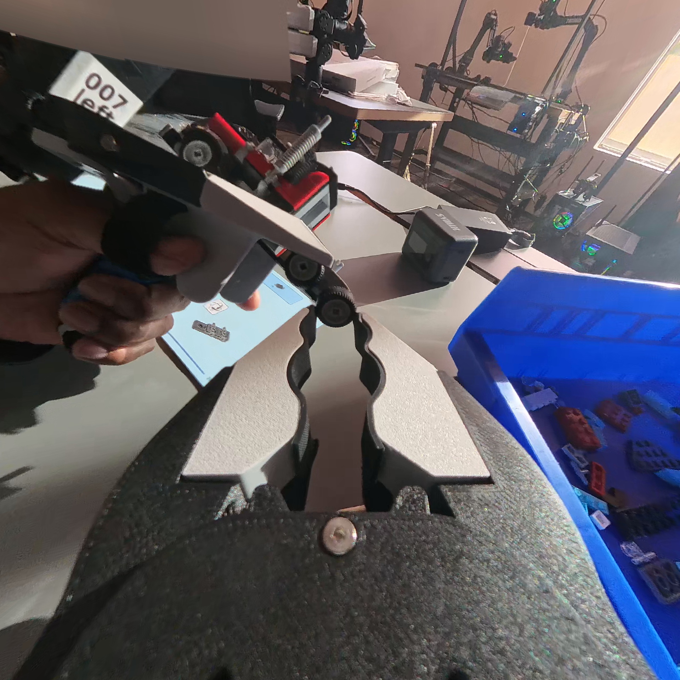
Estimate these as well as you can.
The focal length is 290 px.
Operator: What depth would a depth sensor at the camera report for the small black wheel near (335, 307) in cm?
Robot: 13.6 cm.
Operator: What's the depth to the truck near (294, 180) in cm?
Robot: 14.6 cm.
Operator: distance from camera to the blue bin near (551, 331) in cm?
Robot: 22.5 cm.
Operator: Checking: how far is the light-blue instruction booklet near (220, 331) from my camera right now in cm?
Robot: 23.4 cm.
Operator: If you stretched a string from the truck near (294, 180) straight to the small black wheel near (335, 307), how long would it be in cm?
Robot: 7.0 cm.
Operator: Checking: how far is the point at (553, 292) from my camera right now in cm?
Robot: 19.9 cm.
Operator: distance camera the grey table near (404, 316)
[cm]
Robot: 29.3 cm.
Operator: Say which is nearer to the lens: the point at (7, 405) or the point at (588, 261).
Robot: The point at (7, 405).
